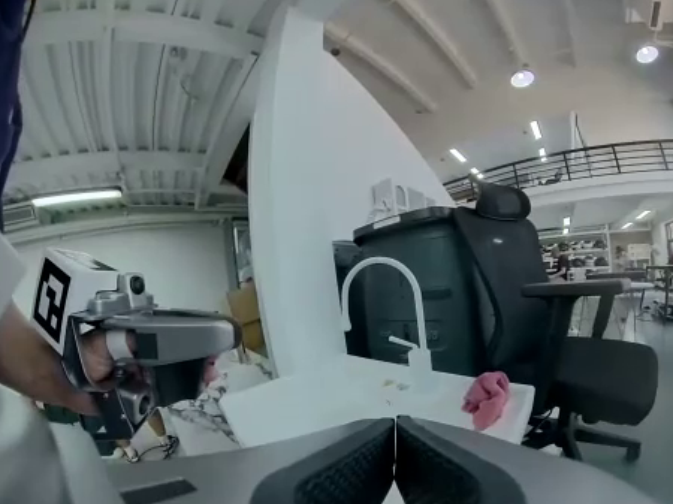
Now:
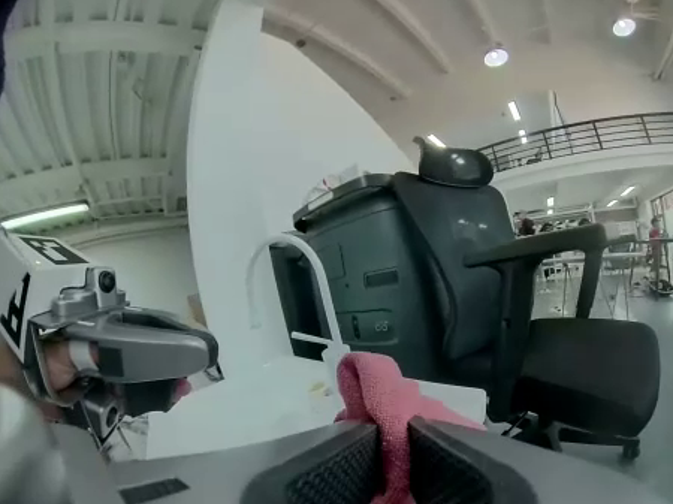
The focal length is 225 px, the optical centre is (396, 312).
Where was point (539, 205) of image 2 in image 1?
[555, 224]
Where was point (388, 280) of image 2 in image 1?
[442, 296]
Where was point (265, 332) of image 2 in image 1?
[320, 332]
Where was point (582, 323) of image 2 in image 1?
[596, 343]
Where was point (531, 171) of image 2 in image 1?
[550, 191]
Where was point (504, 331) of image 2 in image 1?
[548, 346]
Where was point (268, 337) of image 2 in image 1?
[323, 336]
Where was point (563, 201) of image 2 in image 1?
[579, 221]
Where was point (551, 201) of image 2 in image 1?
[567, 220]
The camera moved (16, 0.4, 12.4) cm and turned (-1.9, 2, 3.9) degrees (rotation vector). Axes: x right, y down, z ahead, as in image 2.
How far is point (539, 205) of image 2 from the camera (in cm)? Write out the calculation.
Match in image 1: (555, 224)
Lens distortion: too large to triangulate
Depth by eye ≈ 500.7 cm
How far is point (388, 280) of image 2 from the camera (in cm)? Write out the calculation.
Match in image 1: (442, 296)
Lens distortion: small
With the camera's turn undone = (442, 296) rotated by (1.9, -2, -3.9) degrees = (433, 286)
Shift in x = 433 - 388 = 45 px
Pixels from centre = 433 - 396 = 37 px
Depth = (focal length × move right - pixels from centre × move ahead) / shift = (225 × 16 - 37 × 12.4) / 45 = (3600 - 458.8) / 45 = 3141.2 / 45 = 69.8 cm
